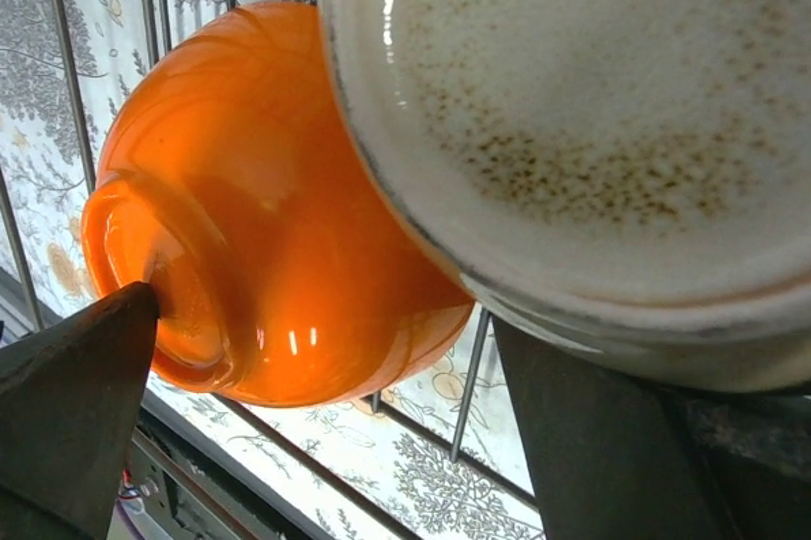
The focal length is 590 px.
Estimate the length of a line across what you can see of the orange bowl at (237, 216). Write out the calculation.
Physical span ≈ 9.0 cm
Opposite edges: (160, 63), (339, 399)
Span in pixels = √((339 - 160)² + (399 - 63)²) = 381 px
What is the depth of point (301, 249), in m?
0.121
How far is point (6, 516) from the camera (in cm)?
7.9
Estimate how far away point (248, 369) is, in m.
0.132
